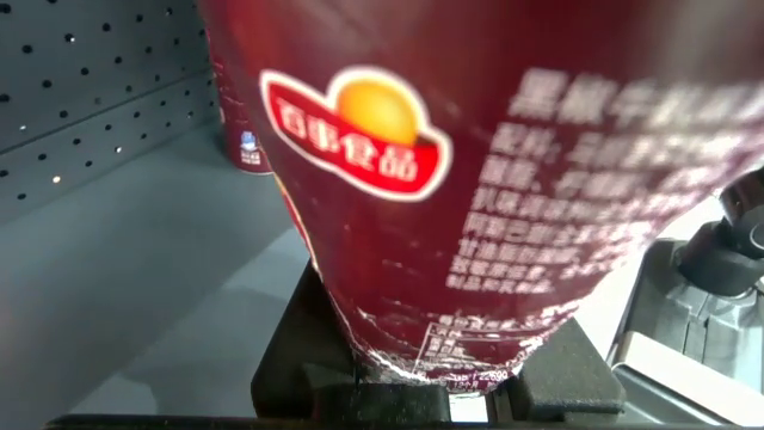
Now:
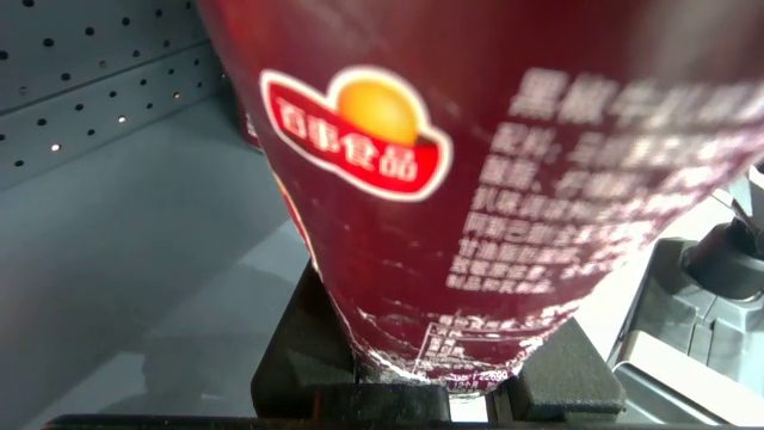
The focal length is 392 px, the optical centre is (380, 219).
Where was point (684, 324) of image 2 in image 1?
[678, 323]
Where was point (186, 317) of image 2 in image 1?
[181, 336]
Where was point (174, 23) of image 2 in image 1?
[164, 58]
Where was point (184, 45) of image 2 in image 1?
[175, 79]
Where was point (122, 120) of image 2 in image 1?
[119, 150]
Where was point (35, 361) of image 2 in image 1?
[36, 384]
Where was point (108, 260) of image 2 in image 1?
[105, 285]
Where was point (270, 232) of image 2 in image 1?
[261, 251]
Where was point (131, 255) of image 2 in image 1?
[128, 279]
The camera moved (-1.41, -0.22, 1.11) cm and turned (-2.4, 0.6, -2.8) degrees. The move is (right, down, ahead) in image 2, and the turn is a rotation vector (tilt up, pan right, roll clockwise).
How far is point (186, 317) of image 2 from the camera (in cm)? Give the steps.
Match in image 1: (181, 336)
Lens distortion: small
With the camera's turn undone = (181, 336) rotated by (2.4, -0.6, 2.8) degrees = (173, 309)
Shift in x = 173 − 186 = -13 px
Pixels from centre = 173 − 380 = -207 px
Depth = (focal length × move right − pixels from centre × move ahead) / shift = (392 × (-1.41) − (-207) × 1.11) / (-13) = (-552.72 − (-229.77)) / (-13) = -322.95 / (-13) = 24.8 cm
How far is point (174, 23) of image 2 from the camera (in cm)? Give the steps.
Match in image 1: (164, 58)
Lens distortion: small
With the camera's turn undone = (164, 58) rotated by (2.4, -0.6, 2.8) degrees = (163, 27)
Shift in x = 163 − 174 = -11 px
Pixels from centre = 163 − 380 = -217 px
Depth = (focal length × move right − pixels from centre × move ahead) / shift = (392 × (-1.41) − (-217) × 1.11) / (-11) = (-552.72 − (-240.87)) / (-11) = -311.85 / (-11) = 28.4 cm
